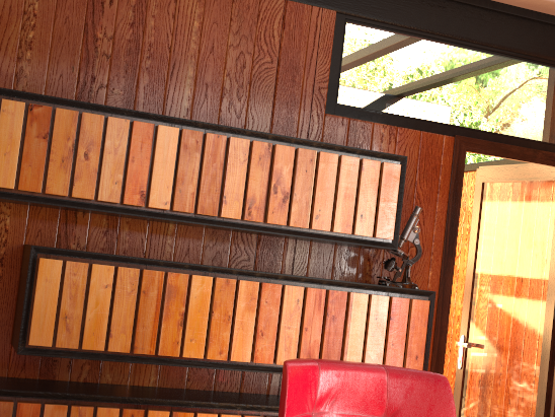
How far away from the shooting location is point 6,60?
348 cm

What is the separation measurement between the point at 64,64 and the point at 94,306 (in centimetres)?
99

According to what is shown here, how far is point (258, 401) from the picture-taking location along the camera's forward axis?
358cm

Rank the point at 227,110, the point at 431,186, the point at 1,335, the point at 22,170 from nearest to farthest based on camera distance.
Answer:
the point at 22,170
the point at 1,335
the point at 227,110
the point at 431,186

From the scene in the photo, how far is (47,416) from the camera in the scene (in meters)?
3.19

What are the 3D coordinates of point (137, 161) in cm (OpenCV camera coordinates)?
(-52, -17, 332)

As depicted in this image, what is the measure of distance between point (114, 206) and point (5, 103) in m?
0.53

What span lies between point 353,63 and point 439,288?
1089 mm

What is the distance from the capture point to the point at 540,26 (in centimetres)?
432

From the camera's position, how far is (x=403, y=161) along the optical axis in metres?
3.72

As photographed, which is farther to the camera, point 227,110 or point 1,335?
point 227,110

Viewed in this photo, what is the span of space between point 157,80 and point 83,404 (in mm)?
1321

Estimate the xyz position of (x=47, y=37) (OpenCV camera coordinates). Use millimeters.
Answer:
(-905, -672, 3531)

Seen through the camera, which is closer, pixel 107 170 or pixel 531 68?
pixel 107 170

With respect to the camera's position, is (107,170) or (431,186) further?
(431,186)

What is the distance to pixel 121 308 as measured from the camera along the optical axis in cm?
329

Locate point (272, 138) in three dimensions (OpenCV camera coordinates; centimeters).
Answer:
(-2, -27, 353)

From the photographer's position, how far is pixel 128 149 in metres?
3.34

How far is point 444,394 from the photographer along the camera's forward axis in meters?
2.75

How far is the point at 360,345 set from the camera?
3.61 m

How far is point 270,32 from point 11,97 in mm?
1182

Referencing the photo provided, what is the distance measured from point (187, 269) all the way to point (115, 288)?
0.94 ft

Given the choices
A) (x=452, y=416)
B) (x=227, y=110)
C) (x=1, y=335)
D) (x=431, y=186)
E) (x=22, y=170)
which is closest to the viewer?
(x=452, y=416)
